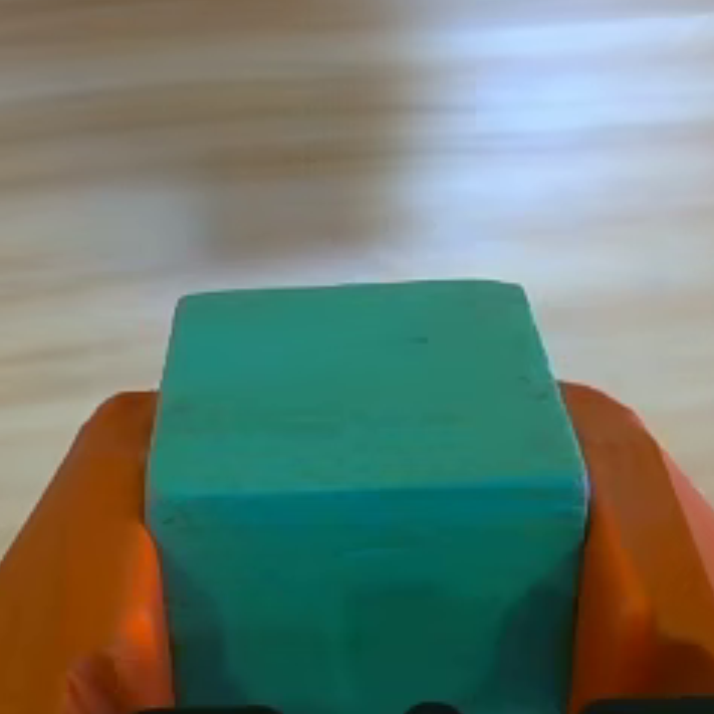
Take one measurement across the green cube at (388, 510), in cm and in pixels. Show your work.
Physical span ≈ 4.0 cm
Endpoints: (149, 522), (585, 502)
Span in the image = √((585 − 149)² + (522 − 502)²) = 436 px
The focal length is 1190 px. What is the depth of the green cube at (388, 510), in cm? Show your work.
Distance from the camera = focal length × physical span / span in the image = 1190 × 4.0 / 436 = 10.9 cm
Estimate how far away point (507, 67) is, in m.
0.181
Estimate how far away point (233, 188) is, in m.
0.189
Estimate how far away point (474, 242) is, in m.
0.195
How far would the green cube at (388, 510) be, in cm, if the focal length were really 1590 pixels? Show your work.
Distance from the camera = focal length × physical span / span in the image = 1590 × 4.0 / 436 = 14.6 cm
